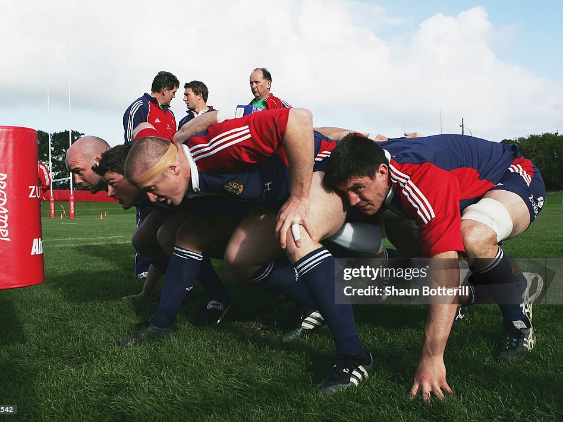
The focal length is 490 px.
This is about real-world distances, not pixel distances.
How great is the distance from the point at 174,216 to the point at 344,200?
1.51 metres

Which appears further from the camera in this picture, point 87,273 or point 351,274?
point 87,273

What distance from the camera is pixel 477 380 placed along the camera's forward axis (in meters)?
2.27

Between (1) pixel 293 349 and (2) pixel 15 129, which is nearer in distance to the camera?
(2) pixel 15 129

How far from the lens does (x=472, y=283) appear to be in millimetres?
3190

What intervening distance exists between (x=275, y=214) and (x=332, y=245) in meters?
1.07

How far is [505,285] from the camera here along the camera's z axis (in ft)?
9.75

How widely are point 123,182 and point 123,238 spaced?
919cm

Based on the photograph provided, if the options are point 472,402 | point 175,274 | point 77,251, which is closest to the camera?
point 472,402

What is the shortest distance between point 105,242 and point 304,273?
373 inches

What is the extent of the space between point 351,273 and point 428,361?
1762 millimetres

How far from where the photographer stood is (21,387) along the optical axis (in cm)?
240

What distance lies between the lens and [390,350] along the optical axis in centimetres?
277

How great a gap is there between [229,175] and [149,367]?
1103mm

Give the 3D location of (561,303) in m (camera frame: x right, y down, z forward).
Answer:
(2.08, 0.69, 3.69)

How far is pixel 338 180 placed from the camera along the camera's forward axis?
2647mm

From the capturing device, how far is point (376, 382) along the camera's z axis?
2281 mm

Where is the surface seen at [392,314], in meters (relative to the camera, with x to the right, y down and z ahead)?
(0.82, 0.76, 3.64)

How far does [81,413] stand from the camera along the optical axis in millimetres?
2114

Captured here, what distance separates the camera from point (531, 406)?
1987mm

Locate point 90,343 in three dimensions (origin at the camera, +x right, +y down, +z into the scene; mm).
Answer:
(-1193, 826, 3063)

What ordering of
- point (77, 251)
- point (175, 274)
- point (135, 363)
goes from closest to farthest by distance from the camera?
1. point (135, 363)
2. point (175, 274)
3. point (77, 251)

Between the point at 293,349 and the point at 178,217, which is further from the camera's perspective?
the point at 178,217
